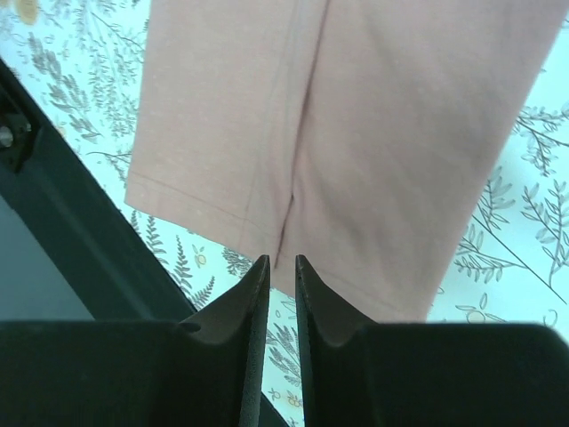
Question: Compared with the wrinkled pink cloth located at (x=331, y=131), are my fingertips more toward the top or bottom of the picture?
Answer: Bottom.

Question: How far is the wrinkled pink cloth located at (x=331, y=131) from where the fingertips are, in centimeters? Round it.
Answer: 9cm.

